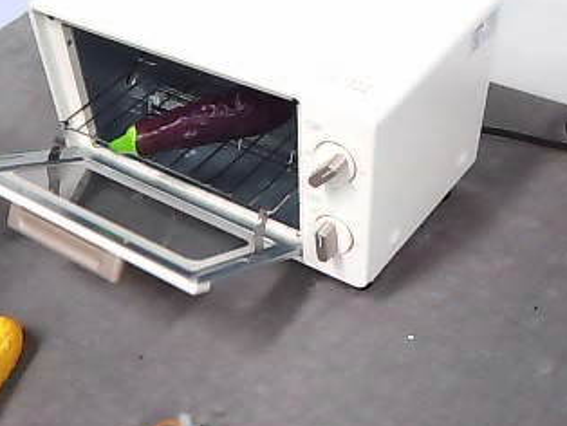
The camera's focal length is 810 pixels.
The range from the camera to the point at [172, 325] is 28.0 inches.
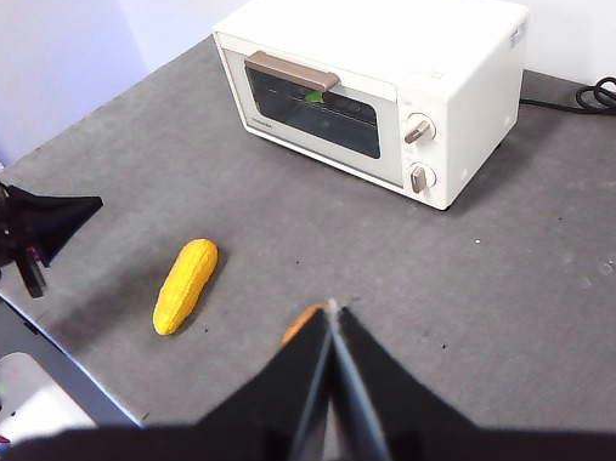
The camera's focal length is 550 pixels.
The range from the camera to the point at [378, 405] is 3.4 inches.
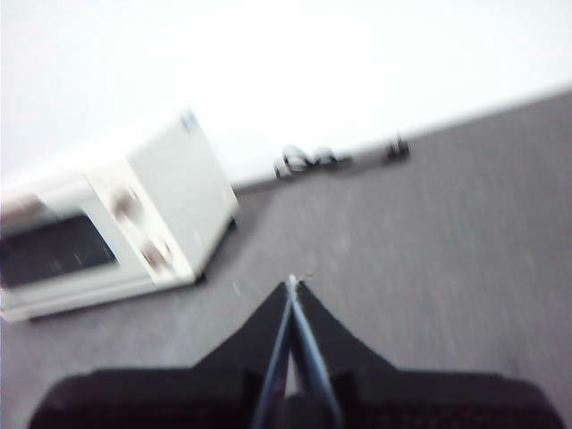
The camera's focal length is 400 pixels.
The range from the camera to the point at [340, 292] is 17.2 inches.
